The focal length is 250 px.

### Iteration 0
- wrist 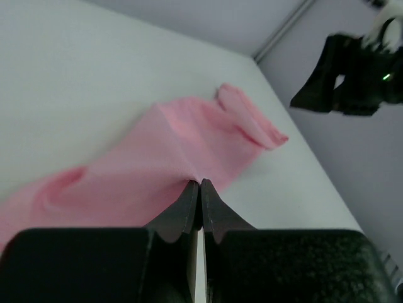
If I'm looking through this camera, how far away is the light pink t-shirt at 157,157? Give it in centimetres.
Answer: About 35.6 cm
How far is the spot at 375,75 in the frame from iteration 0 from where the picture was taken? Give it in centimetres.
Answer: About 28.5 cm
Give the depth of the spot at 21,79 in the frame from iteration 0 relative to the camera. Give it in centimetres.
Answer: About 32.8 cm

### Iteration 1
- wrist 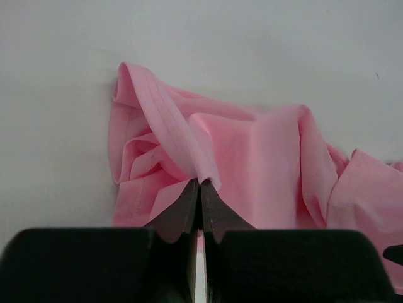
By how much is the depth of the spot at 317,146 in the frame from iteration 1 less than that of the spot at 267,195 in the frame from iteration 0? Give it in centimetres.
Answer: 22.9 cm
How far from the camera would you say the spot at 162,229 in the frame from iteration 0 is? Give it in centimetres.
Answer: About 7.4 cm
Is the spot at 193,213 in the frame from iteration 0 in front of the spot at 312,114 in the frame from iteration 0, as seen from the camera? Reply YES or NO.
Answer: YES
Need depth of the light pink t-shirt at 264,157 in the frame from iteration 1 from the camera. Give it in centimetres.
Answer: About 23.3 cm
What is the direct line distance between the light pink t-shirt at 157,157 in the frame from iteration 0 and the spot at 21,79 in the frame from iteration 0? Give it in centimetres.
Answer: About 20.9 cm
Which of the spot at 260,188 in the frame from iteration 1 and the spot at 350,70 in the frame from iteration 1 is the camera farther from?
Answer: The spot at 350,70 in the frame from iteration 1
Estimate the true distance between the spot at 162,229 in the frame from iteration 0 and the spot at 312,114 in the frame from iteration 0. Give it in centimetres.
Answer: About 81.2 cm
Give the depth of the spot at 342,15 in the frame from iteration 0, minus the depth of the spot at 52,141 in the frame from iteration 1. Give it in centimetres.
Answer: 50.4 cm
